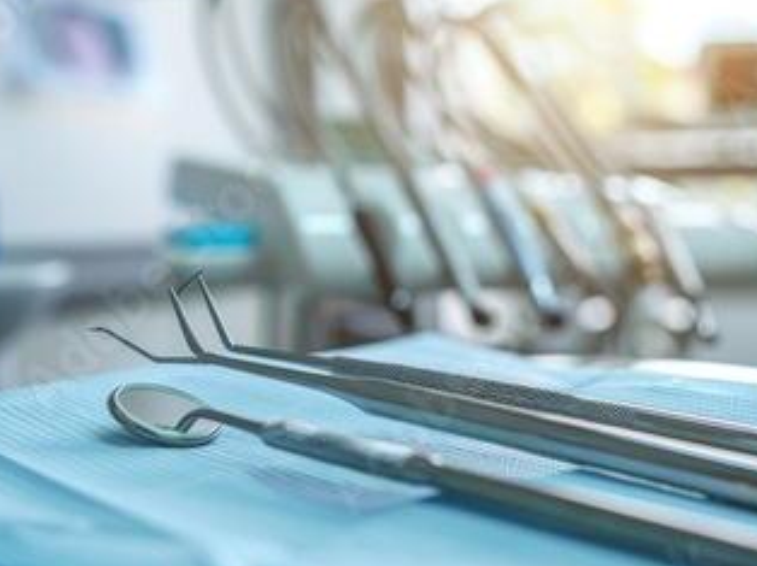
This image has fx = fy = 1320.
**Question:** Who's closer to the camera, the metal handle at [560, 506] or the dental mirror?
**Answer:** the metal handle

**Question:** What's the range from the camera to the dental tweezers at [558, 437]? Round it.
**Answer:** ~9 in

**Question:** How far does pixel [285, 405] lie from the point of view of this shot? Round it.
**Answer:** ~10 in

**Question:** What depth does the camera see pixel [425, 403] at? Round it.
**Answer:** ~9 in

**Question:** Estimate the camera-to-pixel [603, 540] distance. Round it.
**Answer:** ~8 in

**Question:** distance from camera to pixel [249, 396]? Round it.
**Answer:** ~10 in

